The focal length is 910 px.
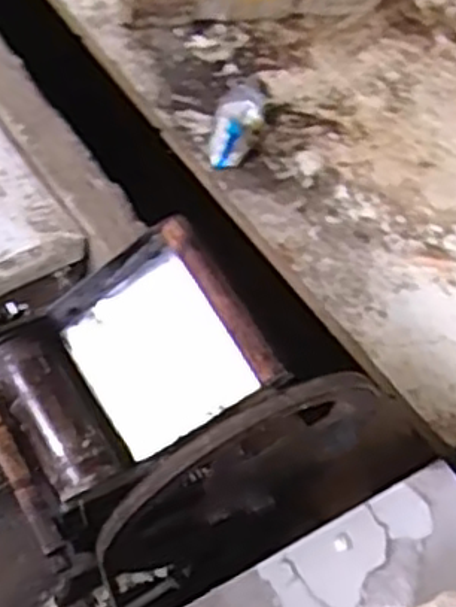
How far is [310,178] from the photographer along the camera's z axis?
49.56 inches

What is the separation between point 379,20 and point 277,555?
1.05 m

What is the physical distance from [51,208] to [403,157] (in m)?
0.52

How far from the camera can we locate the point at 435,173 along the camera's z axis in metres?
1.33

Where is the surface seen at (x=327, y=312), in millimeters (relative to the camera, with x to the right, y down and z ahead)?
(122, 12, 1135)

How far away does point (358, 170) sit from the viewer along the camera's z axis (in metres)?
1.30

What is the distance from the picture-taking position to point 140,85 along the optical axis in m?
1.30

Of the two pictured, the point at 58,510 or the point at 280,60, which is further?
the point at 280,60

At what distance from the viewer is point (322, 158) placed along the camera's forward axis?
50.95 inches

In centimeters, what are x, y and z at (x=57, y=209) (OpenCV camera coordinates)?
(-22.1, -12.1, 117.2)

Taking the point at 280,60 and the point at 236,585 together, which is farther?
the point at 280,60

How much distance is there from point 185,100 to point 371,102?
28.6 centimetres

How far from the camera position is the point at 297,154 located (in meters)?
1.29

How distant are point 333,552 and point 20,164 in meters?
0.73

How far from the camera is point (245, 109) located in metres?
1.24

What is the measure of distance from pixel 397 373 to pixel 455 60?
66.6 centimetres

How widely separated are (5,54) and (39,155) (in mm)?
200

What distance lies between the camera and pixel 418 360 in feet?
3.60

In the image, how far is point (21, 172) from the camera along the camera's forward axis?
47.78 inches

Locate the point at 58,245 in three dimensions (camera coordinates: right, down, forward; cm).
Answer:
(-21.4, -7.3, 114.0)
